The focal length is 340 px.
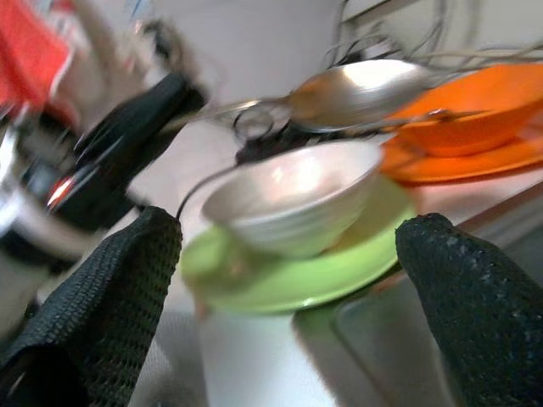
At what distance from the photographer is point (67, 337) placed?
0.180 ft

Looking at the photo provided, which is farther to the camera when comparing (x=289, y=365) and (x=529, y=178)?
(x=529, y=178)

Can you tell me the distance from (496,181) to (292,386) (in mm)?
246

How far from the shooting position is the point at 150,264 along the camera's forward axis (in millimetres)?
77

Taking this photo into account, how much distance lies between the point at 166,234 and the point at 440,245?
68 millimetres

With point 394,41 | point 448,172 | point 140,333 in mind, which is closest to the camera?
point 140,333

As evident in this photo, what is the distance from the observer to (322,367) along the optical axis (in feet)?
0.643

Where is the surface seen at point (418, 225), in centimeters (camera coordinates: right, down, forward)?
(4.0, 0.8, 9.1)

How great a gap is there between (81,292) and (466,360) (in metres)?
0.076

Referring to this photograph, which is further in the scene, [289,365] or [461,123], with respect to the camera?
[461,123]

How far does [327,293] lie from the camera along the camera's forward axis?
215 mm

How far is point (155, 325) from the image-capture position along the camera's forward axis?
0.249 feet

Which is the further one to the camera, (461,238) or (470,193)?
(470,193)

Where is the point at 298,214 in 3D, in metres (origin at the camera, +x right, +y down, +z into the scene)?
(0.017, 0.010, 0.206)

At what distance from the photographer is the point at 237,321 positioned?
262 millimetres

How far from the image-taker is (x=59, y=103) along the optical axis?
63.9 centimetres

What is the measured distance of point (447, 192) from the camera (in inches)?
12.06

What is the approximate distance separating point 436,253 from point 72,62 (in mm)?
702

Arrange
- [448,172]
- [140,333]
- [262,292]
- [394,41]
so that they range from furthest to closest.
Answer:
1. [394,41]
2. [448,172]
3. [262,292]
4. [140,333]

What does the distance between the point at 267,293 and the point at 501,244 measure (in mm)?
166

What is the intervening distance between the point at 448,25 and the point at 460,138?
0.370 metres

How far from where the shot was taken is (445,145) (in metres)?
0.334

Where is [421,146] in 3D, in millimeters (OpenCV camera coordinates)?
(164, -57, 365)
